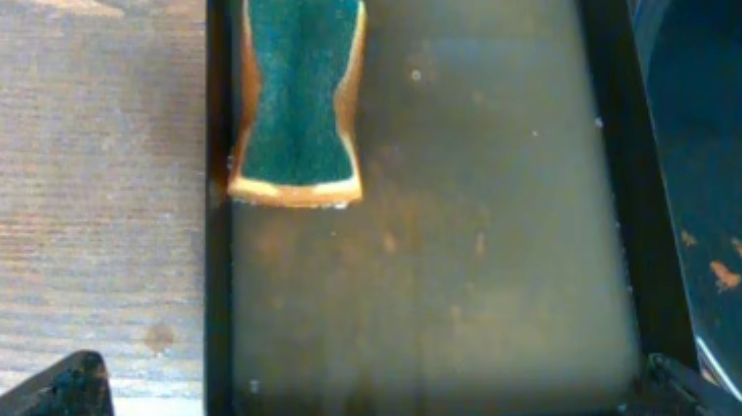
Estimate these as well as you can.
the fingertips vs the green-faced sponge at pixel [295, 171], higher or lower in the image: Lower.
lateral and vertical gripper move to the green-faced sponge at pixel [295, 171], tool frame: Left 30 millimetres; down 48 millimetres.
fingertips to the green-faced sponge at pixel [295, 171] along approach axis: 161 millimetres.
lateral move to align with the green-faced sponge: Left 30 millimetres.
